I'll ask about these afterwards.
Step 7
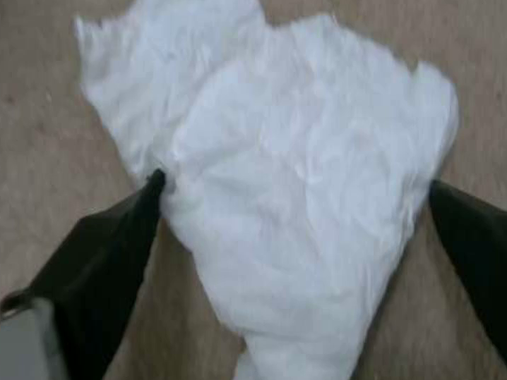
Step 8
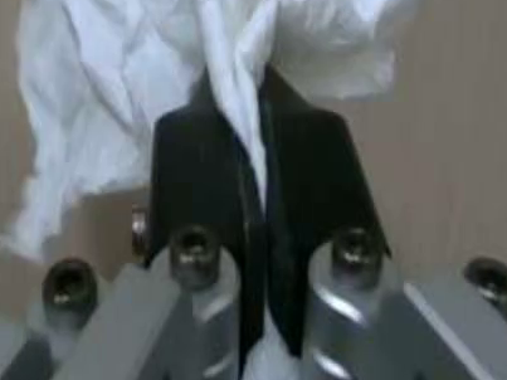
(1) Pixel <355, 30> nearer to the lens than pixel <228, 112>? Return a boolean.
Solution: False
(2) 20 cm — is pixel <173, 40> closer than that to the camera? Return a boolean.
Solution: True
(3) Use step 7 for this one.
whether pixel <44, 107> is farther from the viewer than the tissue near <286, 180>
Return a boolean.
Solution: True
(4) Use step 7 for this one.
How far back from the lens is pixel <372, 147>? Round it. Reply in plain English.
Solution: Pixel <372, 147> lies at roughly 13 cm from the camera.
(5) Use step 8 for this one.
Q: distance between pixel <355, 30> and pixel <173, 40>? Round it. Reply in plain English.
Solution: Pixel <173, 40> lies at a distance from pixel <355, 30> of about 4 cm.
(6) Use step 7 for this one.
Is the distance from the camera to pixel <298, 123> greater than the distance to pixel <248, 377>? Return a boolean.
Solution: True
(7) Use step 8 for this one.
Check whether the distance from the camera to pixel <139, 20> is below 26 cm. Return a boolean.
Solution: True
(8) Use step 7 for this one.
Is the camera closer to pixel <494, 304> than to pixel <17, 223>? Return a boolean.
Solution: True
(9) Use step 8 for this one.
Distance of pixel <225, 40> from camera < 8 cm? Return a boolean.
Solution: False
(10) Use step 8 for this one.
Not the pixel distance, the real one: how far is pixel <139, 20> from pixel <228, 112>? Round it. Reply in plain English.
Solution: Pixel <139, 20> and pixel <228, 112> sit about 3 cm from each other.
